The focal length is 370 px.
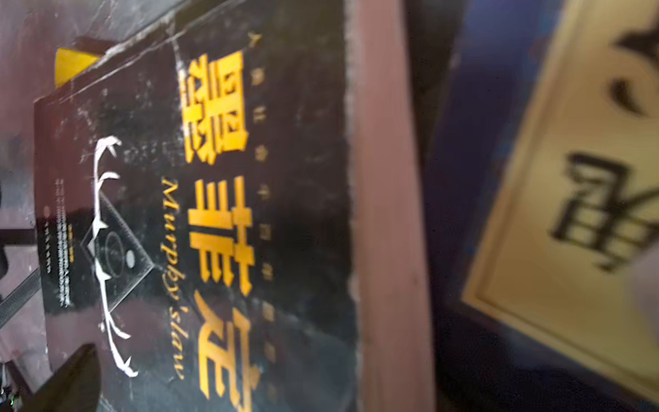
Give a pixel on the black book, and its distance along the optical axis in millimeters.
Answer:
[207,236], 94 millimeters

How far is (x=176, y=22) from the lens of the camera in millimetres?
91

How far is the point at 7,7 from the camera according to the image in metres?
0.273

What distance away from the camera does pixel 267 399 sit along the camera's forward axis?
0.285ft

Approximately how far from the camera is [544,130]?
71 mm

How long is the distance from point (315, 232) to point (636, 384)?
0.173 ft

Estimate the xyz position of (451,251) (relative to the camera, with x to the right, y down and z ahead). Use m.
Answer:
(0.023, 0.008, 0.086)

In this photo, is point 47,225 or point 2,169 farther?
point 2,169

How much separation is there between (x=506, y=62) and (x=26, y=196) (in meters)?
0.407

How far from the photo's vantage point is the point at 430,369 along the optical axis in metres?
0.075

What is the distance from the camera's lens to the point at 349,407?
0.073m

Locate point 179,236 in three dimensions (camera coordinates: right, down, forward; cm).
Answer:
(-4.3, 0.8, 10.2)

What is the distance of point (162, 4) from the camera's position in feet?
0.461

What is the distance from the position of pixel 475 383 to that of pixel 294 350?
3.7 cm

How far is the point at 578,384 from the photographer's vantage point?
0.079m

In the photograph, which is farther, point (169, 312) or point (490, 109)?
point (169, 312)

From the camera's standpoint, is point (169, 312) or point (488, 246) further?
point (169, 312)

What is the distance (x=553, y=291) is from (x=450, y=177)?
0.079 feet
